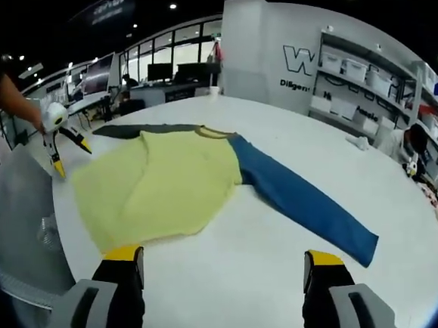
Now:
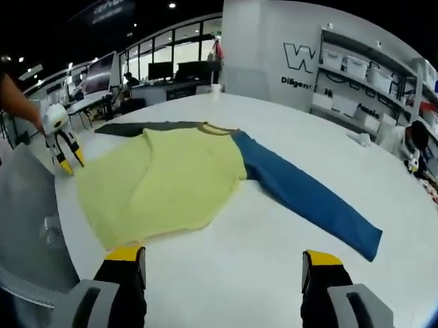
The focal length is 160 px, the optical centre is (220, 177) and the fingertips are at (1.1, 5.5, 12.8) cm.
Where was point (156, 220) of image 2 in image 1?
[152, 224]
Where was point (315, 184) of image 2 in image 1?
[311, 189]
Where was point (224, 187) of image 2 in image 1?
[220, 191]
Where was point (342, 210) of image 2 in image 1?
[338, 215]
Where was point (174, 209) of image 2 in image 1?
[169, 213]
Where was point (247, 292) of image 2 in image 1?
[242, 296]
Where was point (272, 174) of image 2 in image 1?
[268, 179]
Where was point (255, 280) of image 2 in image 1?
[250, 285]
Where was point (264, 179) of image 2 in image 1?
[259, 184]
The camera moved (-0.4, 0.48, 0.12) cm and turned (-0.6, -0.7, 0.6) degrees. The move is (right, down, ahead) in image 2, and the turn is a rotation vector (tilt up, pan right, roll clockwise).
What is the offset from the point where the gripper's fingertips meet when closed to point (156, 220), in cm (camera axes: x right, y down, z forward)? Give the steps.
Match in image 1: (152, 224)
Lens distortion: small
Corrected for the turn = (152, 224) rotated by (0.6, 0.7, -0.6) degrees = (155, 223)
Disparity in y = 223 − 220 = 3 px, too small to triangulate
Depth ≈ 20.6 cm
Right of the camera ≈ -8.8 cm
Down from the camera ≈ 6.1 cm
From the fingertips = (right, down, depth) − fingertips = (-8.8, 6.1, 20.6) − (1.1, 5.5, 12.8) = (-9.9, 0.6, 7.8) cm
Between the fingers? no
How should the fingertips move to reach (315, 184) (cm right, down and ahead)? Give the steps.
Match in image 1: (311, 189)
Lens distortion: too large to triangulate
Depth ≈ 28.5 cm
Right of the camera ≈ 19.5 cm
Down from the camera ≈ 1.5 cm
From the fingertips = (right, down, depth) − fingertips = (19.5, 1.5, 28.5) − (1.1, 5.5, 12.8) = (18.4, -4.0, 15.7) cm
Between the fingers? no
